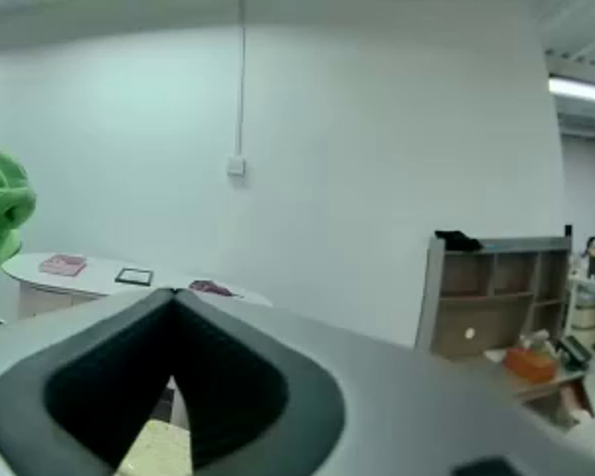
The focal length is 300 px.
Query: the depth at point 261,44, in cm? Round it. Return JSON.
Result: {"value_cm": 136}
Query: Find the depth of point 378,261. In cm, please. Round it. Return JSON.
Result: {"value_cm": 154}
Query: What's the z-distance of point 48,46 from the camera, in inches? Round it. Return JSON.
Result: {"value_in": 46}
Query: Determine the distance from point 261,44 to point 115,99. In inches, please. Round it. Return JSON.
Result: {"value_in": 35}
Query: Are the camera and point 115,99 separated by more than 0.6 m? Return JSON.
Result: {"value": true}
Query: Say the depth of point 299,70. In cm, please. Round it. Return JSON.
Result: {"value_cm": 140}
